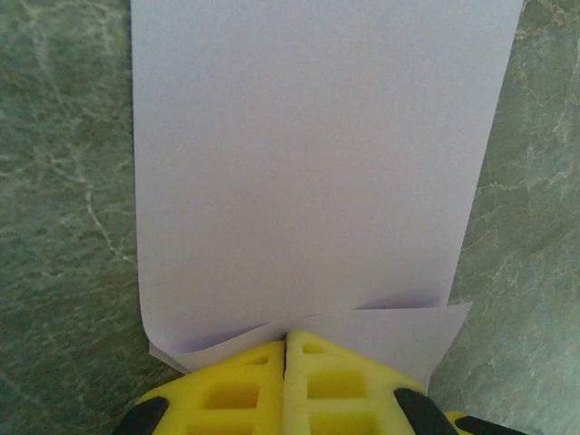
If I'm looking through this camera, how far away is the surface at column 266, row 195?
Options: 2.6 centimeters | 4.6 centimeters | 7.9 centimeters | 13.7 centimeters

7.9 centimeters

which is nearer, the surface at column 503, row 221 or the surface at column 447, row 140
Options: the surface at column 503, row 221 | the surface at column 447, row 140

the surface at column 447, row 140

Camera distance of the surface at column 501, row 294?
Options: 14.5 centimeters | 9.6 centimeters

14.5 centimeters

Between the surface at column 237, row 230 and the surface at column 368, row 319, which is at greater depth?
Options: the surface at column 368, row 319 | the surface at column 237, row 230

the surface at column 368, row 319

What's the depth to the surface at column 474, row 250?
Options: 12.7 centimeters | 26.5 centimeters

12.7 centimeters

